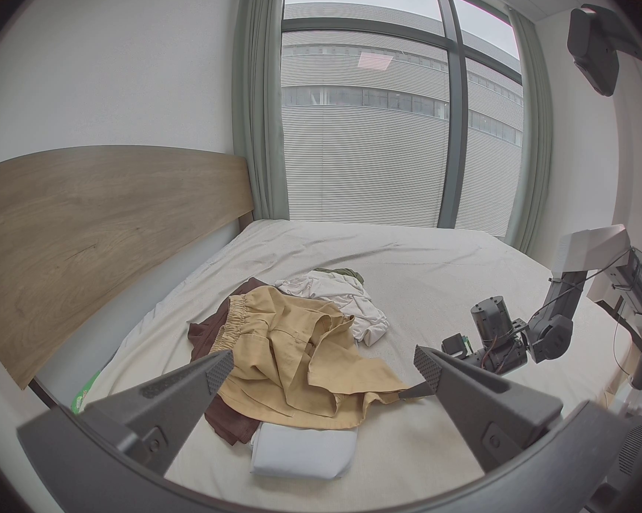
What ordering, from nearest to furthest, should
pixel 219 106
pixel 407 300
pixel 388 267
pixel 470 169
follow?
1. pixel 407 300
2. pixel 388 267
3. pixel 219 106
4. pixel 470 169

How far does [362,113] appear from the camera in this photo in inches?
47.64

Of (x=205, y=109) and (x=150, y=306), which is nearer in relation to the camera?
(x=150, y=306)

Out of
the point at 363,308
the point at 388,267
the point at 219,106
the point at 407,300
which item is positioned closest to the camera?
the point at 363,308

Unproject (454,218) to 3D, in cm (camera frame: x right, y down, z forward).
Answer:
(113.4, -32.5, 140.7)

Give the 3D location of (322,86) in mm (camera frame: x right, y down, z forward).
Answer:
(11, -1266, 1132)

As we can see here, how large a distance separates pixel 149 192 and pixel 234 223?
2.411 ft

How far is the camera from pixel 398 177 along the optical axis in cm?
139.1

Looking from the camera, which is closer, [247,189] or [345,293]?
[345,293]

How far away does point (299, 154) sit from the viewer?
1338 mm

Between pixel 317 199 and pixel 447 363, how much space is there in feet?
4.851

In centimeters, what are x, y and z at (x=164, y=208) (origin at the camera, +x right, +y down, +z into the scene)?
(-54.4, -16.7, 53.7)

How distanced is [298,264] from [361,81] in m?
1.447

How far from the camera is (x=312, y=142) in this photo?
4.275 feet

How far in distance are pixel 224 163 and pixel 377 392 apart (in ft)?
3.903

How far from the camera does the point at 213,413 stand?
0.226m

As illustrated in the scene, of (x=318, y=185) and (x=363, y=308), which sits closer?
(x=363, y=308)

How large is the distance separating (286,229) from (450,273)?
91.0 cm

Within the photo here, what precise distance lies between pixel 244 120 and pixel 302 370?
4.790 ft

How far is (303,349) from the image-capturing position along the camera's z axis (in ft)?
0.961

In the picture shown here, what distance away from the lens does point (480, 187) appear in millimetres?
1294

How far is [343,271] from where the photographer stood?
0.654 meters

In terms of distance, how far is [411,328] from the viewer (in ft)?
1.491
